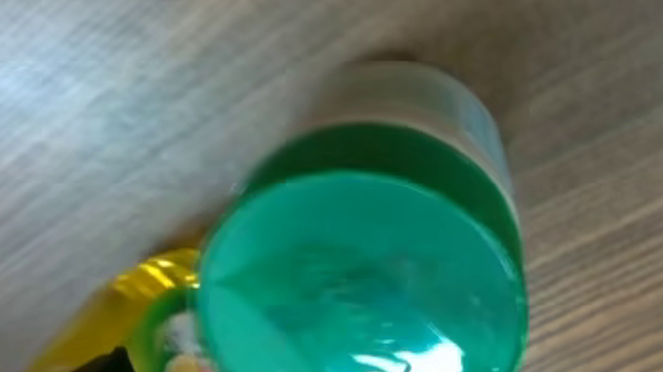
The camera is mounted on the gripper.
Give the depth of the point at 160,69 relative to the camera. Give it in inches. 7.8 inches.
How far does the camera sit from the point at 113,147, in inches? 8.4 inches.
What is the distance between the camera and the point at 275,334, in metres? 0.126 metres.
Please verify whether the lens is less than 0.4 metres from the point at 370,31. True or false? True.
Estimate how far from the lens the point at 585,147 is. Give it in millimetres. 182 millimetres.
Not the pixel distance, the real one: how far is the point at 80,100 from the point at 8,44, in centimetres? 2.7 centimetres.
